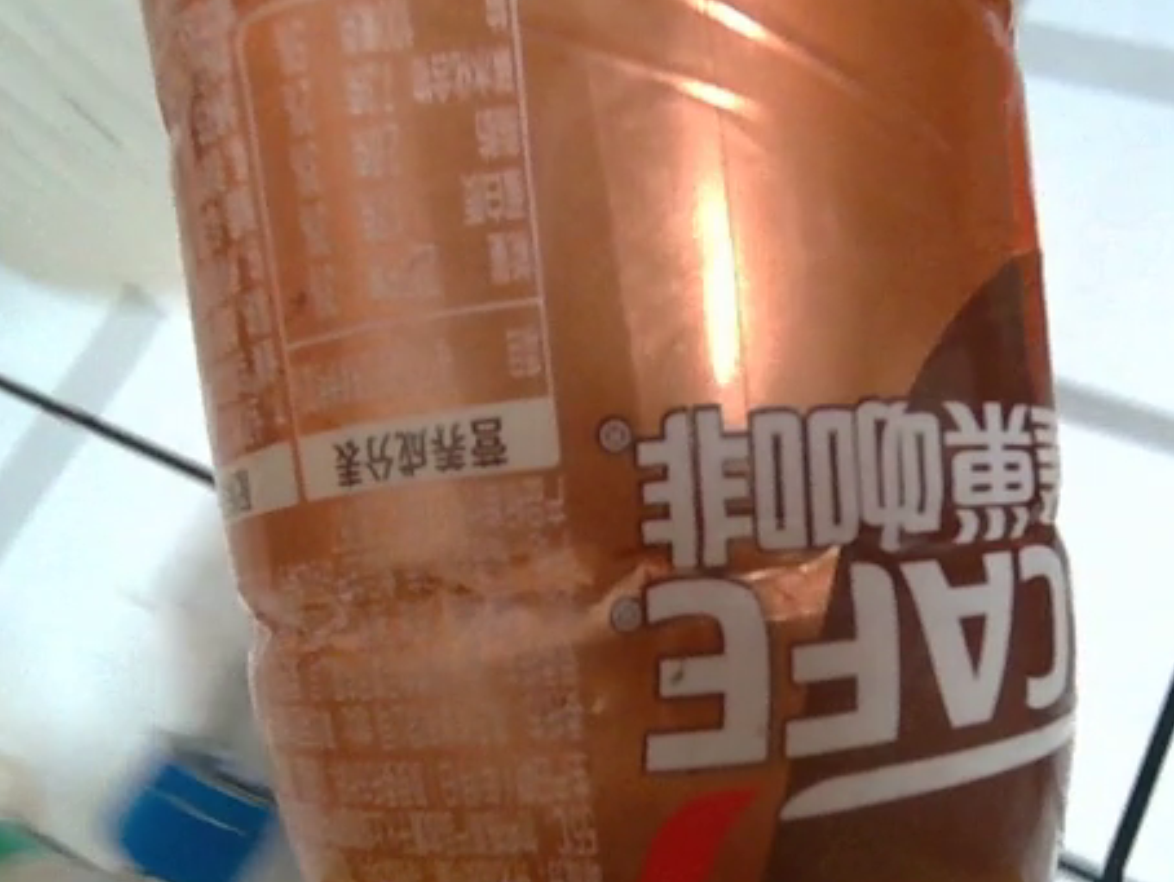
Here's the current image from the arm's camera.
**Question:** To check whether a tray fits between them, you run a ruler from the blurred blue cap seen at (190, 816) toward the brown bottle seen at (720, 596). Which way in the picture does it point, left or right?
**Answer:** right

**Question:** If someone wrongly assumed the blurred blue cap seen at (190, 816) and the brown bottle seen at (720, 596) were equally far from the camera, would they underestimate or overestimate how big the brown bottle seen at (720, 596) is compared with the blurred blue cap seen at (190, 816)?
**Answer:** overestimate

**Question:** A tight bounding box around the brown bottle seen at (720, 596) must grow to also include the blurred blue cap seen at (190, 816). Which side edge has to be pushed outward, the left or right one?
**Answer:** left

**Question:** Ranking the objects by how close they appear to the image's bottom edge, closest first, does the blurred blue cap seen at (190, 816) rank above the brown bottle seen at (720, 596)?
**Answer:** yes

